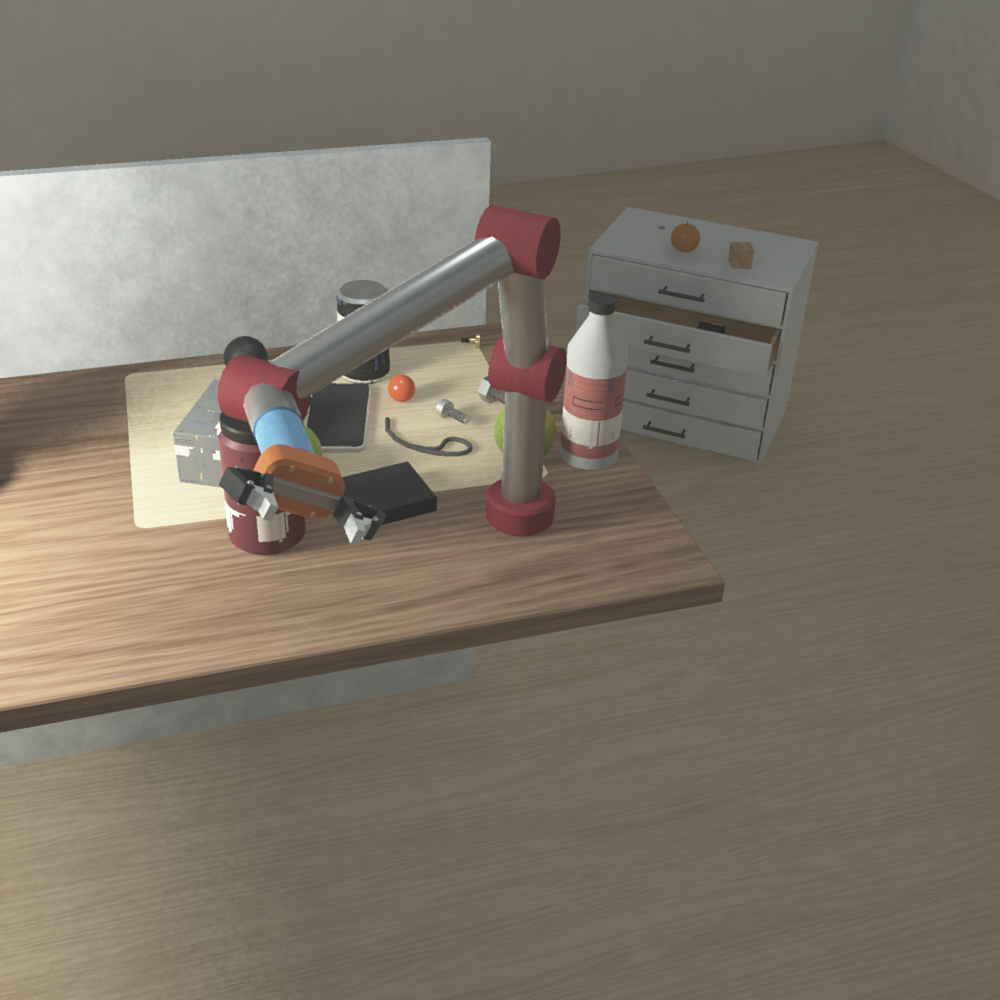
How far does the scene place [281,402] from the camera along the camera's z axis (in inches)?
42.70

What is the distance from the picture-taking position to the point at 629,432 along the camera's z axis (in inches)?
132.96

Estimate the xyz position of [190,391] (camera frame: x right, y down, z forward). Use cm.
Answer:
(-39.8, -13.9, 161.5)

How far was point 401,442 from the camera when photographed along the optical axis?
59.96 inches

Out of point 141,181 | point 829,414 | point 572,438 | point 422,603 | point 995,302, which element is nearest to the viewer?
point 422,603

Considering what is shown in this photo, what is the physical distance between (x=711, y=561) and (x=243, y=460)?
1.825 meters

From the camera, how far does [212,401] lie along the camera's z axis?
1464 millimetres

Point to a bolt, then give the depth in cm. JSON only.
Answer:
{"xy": [450, 411], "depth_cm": 156.7}

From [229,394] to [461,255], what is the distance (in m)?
0.247

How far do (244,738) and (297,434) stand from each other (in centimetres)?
148.9

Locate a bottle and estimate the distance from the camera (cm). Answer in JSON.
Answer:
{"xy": [594, 389], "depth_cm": 143.5}

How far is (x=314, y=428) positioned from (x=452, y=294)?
43.6 cm

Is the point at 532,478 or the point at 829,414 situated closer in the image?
the point at 532,478

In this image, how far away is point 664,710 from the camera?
2508mm

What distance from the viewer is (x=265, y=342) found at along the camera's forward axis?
2006 mm

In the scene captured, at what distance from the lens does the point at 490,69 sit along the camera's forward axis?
180.61 inches

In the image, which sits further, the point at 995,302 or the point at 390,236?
the point at 995,302

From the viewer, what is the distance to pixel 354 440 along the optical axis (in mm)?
1516

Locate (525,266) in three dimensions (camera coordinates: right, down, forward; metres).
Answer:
(0.024, -0.216, 1.160)
